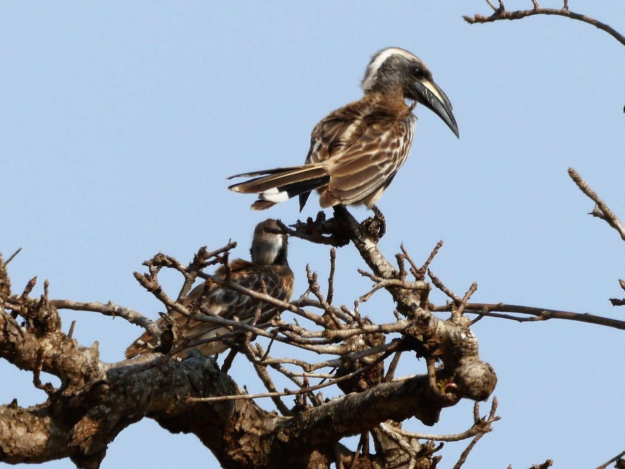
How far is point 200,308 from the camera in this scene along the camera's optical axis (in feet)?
21.6

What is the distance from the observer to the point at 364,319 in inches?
298

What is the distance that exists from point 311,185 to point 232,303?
7.10ft

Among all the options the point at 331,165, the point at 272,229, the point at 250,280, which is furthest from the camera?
the point at 250,280

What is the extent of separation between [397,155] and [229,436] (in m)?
4.00

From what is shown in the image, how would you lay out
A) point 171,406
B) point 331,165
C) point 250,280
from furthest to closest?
point 250,280
point 331,165
point 171,406

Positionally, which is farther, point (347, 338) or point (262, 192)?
point (262, 192)

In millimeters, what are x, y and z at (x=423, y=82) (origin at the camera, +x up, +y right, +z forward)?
(1297, 947, 13523)

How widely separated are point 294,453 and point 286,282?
5.06 metres

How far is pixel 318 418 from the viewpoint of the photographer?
7934 mm

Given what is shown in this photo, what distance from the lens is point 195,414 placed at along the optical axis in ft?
25.6

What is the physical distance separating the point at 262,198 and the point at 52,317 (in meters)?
2.81

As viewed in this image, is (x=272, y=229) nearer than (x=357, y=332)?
No

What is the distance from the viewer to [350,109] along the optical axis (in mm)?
12430

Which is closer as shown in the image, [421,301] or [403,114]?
[421,301]

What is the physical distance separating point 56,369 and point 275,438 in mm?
1804

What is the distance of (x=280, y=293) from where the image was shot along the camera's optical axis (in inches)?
507

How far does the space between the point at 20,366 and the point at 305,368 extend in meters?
1.54

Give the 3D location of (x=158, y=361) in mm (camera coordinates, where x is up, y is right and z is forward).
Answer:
(-518, -628, 6465)

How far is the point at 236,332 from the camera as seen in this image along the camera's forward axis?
7.40 meters

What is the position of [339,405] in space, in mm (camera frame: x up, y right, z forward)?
(-832, 133, 7719)

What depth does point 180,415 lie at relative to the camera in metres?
7.82

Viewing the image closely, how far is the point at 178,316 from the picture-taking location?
9.43 meters
